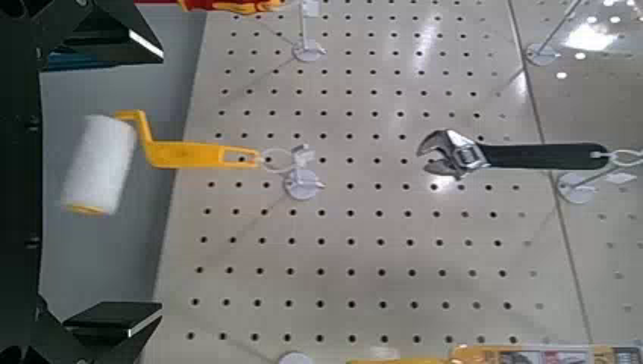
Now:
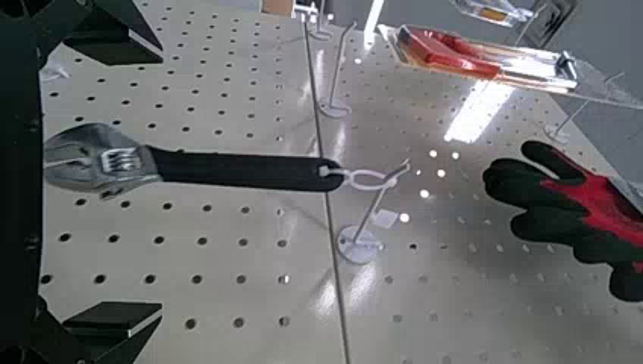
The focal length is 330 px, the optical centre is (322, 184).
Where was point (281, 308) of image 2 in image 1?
[523, 234]
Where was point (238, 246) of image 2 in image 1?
[485, 190]
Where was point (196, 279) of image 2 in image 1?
[463, 214]
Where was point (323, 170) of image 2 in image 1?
[594, 154]
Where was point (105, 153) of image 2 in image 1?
[455, 151]
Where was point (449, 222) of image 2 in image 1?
out of view
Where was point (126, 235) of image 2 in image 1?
[412, 183]
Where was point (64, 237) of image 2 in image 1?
[376, 185]
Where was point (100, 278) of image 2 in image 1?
[406, 212]
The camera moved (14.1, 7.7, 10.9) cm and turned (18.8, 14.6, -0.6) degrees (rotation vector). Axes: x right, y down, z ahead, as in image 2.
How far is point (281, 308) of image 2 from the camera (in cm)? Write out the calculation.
Match in image 1: (523, 234)
Lens distortion: small
Corrected for the turn = (523, 234) rotated by (-18.8, -14.6, 0.6) degrees = (434, 344)
Parallax in x = 434 − 281 = 153 px
Pixels from centre = 434 − 322 = 112 px
Depth = (focal length × move right − pixels from centre × move ahead) / parallax = (330 × 14.1 − 112 × 10.9) / 153 = (4653 − 1220.8) / 153 = 3432.2 / 153 = 22.4 cm
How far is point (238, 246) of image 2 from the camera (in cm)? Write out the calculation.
Match in image 1: (485, 190)
Lens distortion: small
Corrected for the turn = (485, 190) rotated by (-18.8, -14.6, 0.6) degrees = (395, 299)
Parallax in x = 395 − 238 = 157 px
Pixels from centre = 395 − 322 = 73 px
Depth = (focal length × move right − pixels from centre × move ahead) / parallax = (330 × 14.1 − 73 × 10.9) / 157 = (4653 − 795.7) / 157 = 3857.3 / 157 = 24.6 cm
